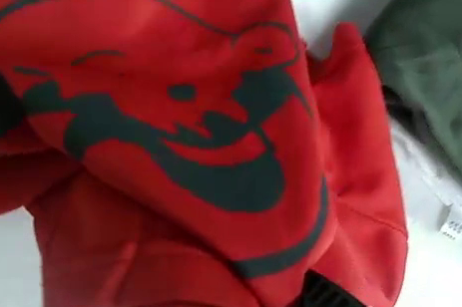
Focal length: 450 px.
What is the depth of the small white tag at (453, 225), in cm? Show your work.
Physical size ≈ 1.6 cm
Endpoints: (449, 238), (459, 211)
Size in pixels = √((459 − 449)² + (238 − 211)²) = 29 px
Distance from the camera = focal length × physical size ÷ size in pixels = 450 × 1.6 ÷ 29 = 24.8 cm
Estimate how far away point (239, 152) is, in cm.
12.9
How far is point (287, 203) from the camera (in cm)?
12.6
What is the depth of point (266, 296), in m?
0.117
